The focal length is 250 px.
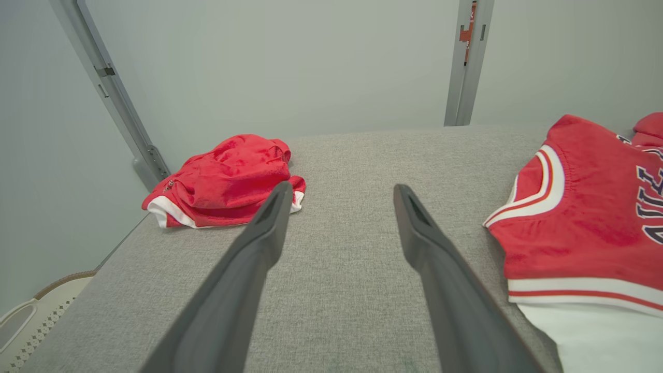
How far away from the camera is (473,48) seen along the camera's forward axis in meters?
0.621

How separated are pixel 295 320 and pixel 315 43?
644 millimetres

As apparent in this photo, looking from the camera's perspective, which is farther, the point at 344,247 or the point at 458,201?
the point at 458,201

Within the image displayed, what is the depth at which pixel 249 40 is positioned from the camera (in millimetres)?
650

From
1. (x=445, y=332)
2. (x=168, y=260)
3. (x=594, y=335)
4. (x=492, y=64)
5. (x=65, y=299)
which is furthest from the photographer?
(x=492, y=64)

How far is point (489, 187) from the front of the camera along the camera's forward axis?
10.88 inches

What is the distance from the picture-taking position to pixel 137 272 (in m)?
0.247

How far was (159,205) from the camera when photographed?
0.275 m

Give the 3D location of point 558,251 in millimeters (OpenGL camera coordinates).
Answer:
(174, -55, -185)

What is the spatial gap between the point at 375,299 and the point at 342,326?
3.2 cm

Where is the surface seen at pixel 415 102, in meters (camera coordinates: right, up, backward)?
(0.238, 0.216, -0.703)

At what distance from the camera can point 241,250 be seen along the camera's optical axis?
75 mm

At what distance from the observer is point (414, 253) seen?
0.086 meters

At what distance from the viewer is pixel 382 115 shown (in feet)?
2.403

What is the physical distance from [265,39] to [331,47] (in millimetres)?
173

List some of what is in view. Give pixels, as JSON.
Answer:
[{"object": "pale perforated basket", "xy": [21, 324]}]

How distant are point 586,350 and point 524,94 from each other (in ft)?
2.358
